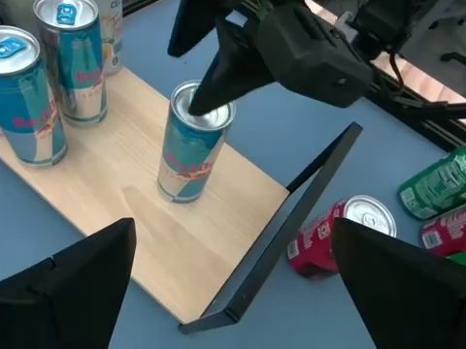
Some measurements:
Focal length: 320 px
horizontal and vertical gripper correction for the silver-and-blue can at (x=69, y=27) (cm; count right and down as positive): [-12.2, -8.4]
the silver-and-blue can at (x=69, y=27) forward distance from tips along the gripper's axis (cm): 18.7
